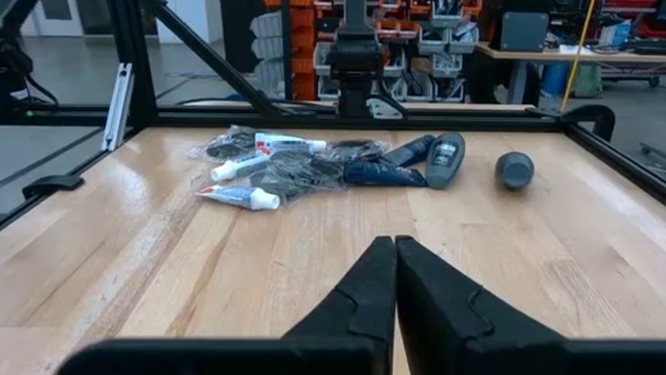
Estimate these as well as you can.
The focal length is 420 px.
Of the two, pixel <266, 34> and pixel <323, 307>, which one is farther back?
=> Pixel <266, 34>
Assess if pixel <470, 67> is at a larger distance from the camera than pixel <35, 326>.
=> Yes
What's the spatial distance between pixel <470, 67> and pixel <266, 34>, in cm?
=> 135cm
checking depth order, pixel <551, 209> or pixel <523, 49> nearer the camera?
=> Pixel <551, 209>
If I'm looking through this camera, how far away is pixel <513, 25>, in cm?
=> 206cm
